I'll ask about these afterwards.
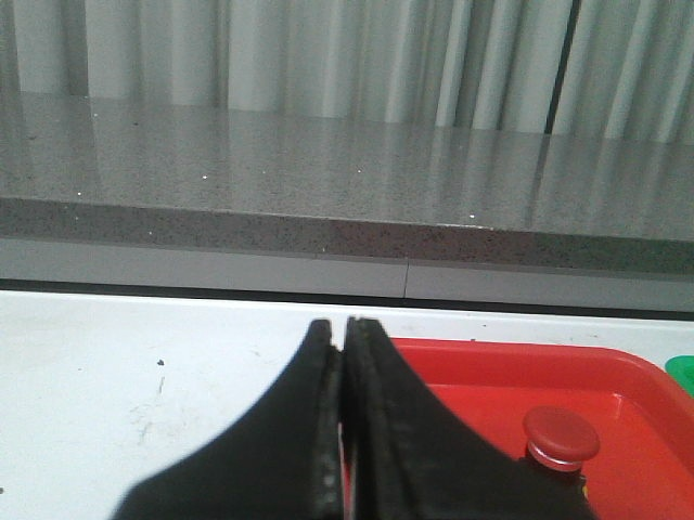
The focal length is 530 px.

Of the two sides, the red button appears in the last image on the right.
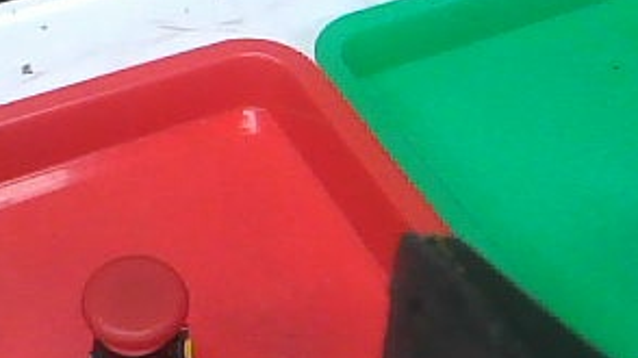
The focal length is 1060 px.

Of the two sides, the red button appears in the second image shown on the left.
